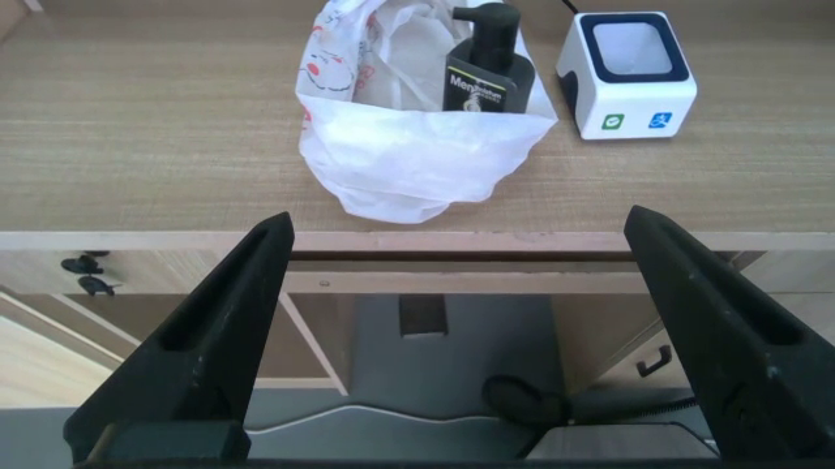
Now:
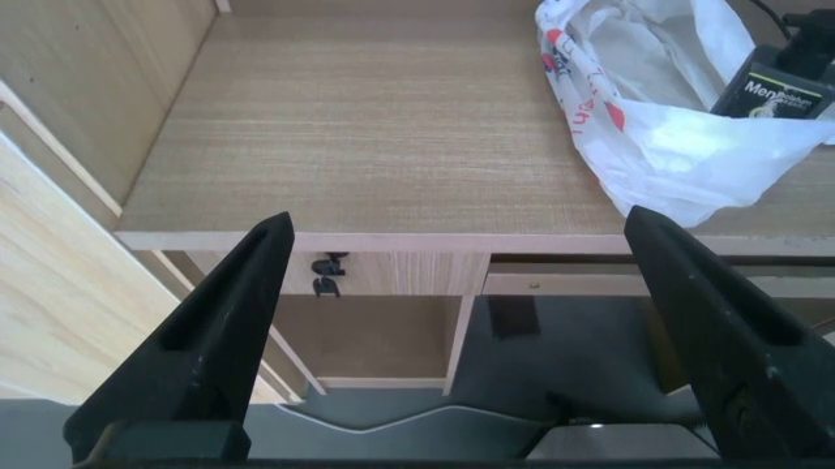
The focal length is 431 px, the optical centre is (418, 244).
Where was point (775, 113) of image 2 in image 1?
[480, 107]
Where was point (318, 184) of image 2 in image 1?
[62, 183]
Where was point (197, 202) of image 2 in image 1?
out of view
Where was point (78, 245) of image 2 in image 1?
out of view
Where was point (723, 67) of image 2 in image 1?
hidden
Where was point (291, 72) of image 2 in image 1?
[81, 72]
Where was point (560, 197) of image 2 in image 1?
[297, 194]
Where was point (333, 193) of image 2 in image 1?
[71, 192]
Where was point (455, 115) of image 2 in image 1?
[227, 113]
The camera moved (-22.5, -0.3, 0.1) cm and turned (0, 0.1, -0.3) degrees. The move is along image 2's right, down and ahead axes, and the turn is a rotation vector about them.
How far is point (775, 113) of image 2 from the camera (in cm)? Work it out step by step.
In image 1: (480, 107)
Lens distortion: small
Corrected for the turn = (480, 107) rotated by (0, -0.1, 0.3) degrees = (480, 107)
Shift in x = 480 − 775 = -295 px
Pixels from centre = 480 − 418 = 62 px
Depth = (focal length × move right − pixels from centre × move ahead) / shift = (431 × (-22.5) − 62 × 0.1) / (-295) = (-9697.5 − 6.2) / (-295) = -9703.7 / (-295) = 32.9 cm
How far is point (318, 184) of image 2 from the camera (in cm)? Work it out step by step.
In image 1: (62, 183)
Lens distortion: small
Corrected for the turn = (62, 183) rotated by (0, -0.1, 0.3) degrees = (61, 181)
Shift in x = 61 − 318 = -257 px
Pixels from centre = 61 − 418 = -357 px
Depth = (focal length × move right − pixels from centre × move ahead) / shift = (431 × (-22.5) − (-357) × 0.1) / (-257) = (-9697.5 − (-35.7)) / (-257) = -9661.8 / (-257) = 37.6 cm
